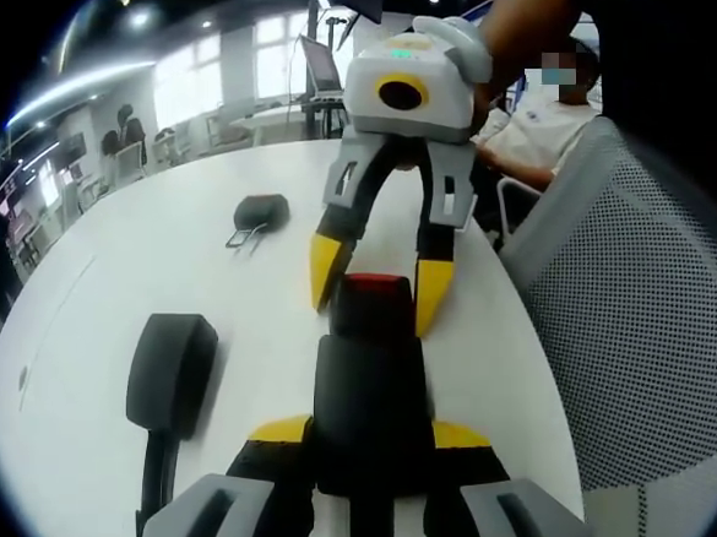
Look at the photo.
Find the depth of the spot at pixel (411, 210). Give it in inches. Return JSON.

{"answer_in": 11.5}

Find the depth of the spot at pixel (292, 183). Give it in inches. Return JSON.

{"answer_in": 14.3}

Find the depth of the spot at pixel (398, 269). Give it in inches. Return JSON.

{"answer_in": 8.3}

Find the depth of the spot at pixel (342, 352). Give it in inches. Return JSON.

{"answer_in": 4.5}

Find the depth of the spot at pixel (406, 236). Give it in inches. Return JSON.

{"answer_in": 9.8}

